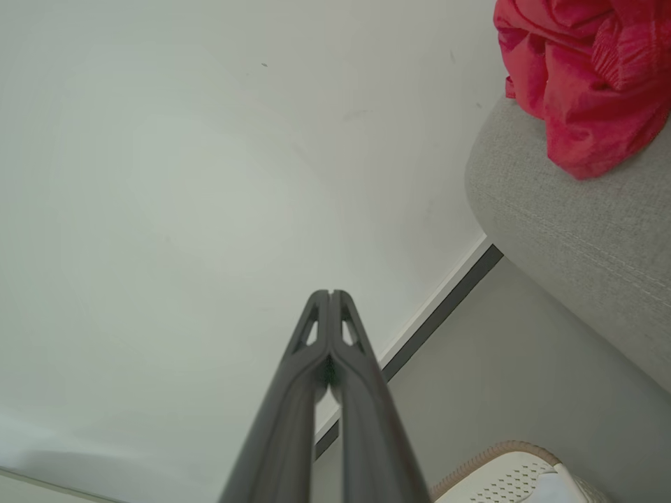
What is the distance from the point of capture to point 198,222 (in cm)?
65.2

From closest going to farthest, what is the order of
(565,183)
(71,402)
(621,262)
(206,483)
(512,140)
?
1. (621,262)
2. (565,183)
3. (512,140)
4. (71,402)
5. (206,483)

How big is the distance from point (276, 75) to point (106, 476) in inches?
46.08

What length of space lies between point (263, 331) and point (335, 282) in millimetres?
206

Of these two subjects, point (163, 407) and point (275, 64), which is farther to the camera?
point (163, 407)

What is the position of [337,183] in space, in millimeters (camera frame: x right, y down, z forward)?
(4, -126, 646)

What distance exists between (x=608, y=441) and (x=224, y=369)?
2.422 feet

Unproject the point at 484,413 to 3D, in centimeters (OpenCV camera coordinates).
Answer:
(26.9, 29.2, 59.1)

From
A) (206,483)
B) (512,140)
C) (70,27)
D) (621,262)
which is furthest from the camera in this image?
(206,483)

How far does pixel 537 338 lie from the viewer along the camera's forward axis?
57.9 cm

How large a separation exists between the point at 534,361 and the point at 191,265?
658 millimetres

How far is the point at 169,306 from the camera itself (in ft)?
2.357

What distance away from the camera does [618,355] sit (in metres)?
0.457

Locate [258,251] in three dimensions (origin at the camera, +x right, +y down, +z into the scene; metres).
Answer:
(-0.154, 0.000, 0.686)

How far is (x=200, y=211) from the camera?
0.643 m

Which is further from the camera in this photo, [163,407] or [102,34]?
[163,407]

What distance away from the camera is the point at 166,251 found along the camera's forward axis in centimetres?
67.0

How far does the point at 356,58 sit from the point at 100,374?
0.866 meters

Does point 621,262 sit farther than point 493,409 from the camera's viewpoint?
No

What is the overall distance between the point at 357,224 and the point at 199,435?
2.375 ft

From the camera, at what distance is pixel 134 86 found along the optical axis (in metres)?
0.552

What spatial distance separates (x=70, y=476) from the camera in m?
0.923

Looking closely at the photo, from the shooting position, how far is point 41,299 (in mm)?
683
